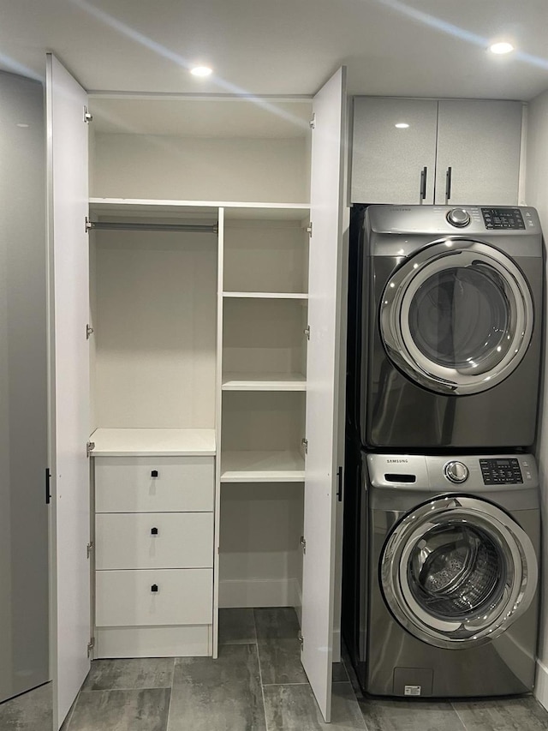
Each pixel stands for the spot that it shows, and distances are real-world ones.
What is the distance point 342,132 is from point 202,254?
1.22 meters

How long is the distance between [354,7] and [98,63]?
982 millimetres

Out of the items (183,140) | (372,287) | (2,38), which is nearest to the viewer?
(2,38)

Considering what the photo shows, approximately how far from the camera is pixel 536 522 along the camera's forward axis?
2.67m

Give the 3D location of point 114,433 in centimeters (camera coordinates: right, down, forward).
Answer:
(-76, 32, 334)

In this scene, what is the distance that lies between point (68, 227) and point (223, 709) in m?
1.90

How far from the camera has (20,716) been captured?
2.60m

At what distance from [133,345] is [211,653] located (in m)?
1.48

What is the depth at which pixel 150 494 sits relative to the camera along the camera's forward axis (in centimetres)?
301

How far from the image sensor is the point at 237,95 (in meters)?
2.78

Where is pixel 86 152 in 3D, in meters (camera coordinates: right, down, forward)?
(-0.76, -0.86, 2.82)

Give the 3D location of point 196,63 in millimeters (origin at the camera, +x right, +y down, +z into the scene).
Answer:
(-271, -1055, 2445)

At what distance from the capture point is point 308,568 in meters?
2.88

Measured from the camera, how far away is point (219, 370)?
2.97 meters

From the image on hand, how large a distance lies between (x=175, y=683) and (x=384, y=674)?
2.80ft

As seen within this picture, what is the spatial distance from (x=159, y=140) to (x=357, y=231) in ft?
3.85

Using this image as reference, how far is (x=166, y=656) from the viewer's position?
10.1 ft

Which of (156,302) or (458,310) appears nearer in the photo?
(458,310)

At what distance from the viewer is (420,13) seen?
6.53 feet

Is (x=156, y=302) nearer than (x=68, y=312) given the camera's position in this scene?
No

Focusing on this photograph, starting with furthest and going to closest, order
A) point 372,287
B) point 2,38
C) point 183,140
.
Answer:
point 183,140 → point 372,287 → point 2,38

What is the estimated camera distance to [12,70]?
99.9 inches

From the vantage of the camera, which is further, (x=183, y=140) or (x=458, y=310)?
(x=183, y=140)
